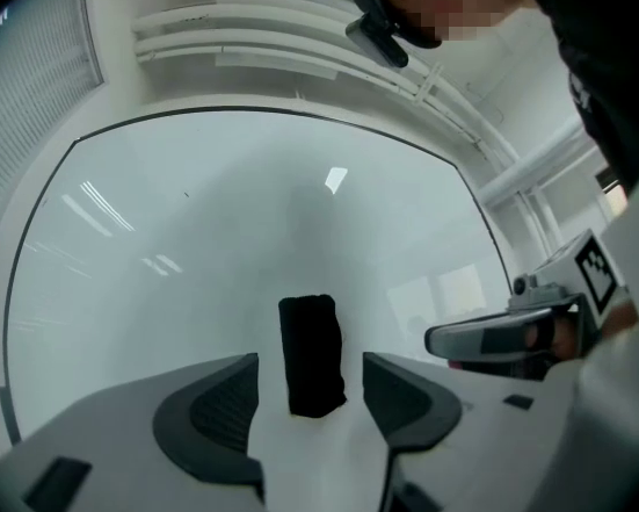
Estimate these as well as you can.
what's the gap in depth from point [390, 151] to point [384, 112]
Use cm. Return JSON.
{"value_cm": 98.6}

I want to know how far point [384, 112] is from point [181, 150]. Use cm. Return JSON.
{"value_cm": 187.9}

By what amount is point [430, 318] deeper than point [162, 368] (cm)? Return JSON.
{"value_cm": 11.8}

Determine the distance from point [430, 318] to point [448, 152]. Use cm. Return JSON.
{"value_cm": 218.5}

